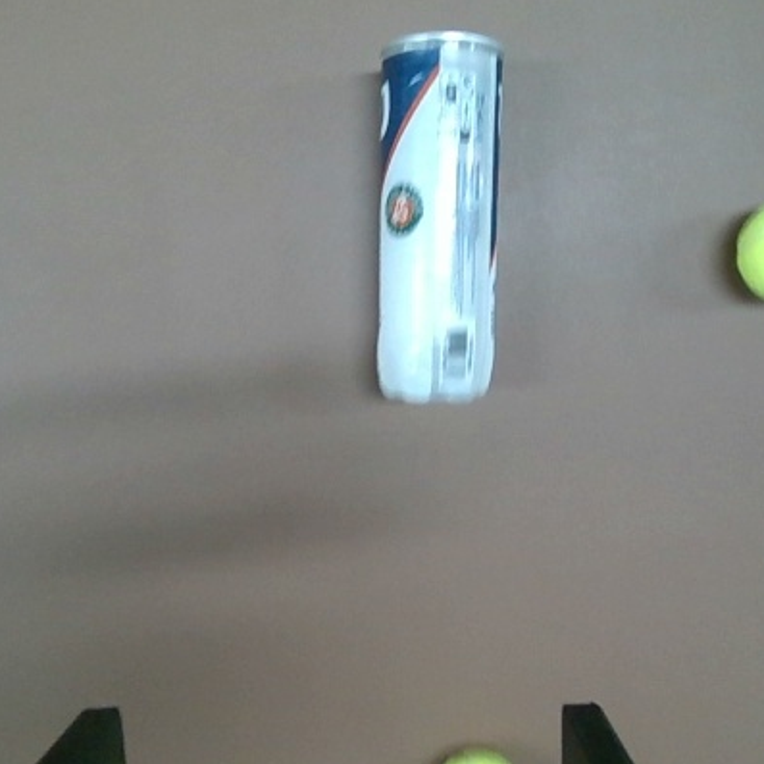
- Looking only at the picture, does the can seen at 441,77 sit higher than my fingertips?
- Yes.
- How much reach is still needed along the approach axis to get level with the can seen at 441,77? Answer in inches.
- 11.1 inches.
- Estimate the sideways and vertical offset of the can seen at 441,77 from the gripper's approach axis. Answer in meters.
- In the tool frame, pointing the fingers straight at the can seen at 441,77 calls for a shift of 0.041 meters right and 0.236 meters up.
